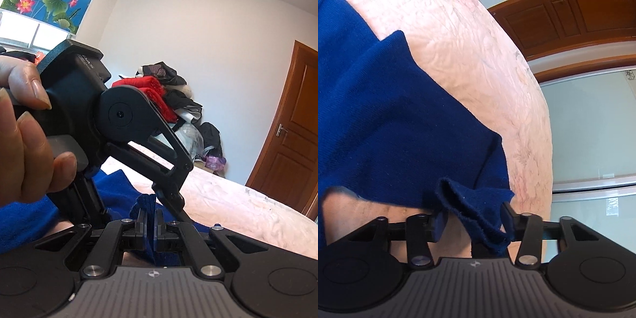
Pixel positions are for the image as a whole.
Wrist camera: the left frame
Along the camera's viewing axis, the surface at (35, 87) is 0.096 meters out.
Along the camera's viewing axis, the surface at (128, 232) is 0.092 meters out.
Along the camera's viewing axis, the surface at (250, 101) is 1.972 meters out.
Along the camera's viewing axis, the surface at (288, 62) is 1.729 meters out.
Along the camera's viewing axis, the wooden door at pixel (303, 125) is 1.768 meters out.
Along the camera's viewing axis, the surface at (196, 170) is 0.585 meters out.
